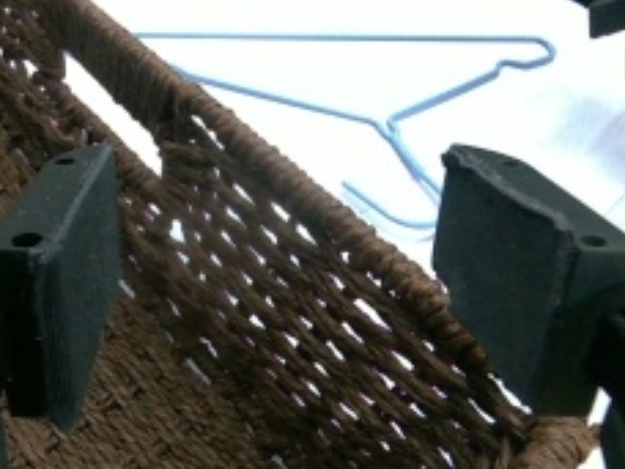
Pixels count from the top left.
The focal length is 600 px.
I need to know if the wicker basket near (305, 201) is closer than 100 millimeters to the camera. no
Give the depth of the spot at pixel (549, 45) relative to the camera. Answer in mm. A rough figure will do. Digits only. 534
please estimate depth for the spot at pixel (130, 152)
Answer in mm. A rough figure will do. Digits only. 238
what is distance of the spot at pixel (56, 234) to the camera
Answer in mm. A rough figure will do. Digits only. 78
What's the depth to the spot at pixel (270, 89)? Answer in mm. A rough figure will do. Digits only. 396
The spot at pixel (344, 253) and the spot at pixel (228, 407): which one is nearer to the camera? spot at pixel (344, 253)
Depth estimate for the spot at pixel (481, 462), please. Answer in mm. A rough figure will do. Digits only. 153
